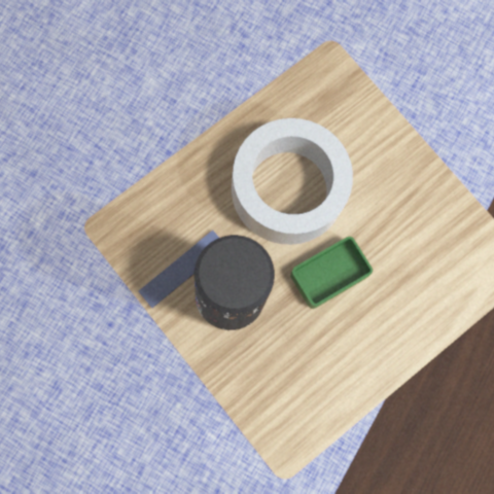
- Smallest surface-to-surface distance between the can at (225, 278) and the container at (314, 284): 1 inch
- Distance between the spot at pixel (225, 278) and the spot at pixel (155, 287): 5 inches
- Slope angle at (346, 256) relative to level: 0 degrees
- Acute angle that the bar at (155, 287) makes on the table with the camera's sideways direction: 41 degrees
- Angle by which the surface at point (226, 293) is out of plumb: 90 degrees
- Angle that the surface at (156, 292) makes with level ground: 0 degrees
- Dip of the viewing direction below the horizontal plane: 77 degrees
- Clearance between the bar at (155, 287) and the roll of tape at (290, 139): 1 inch
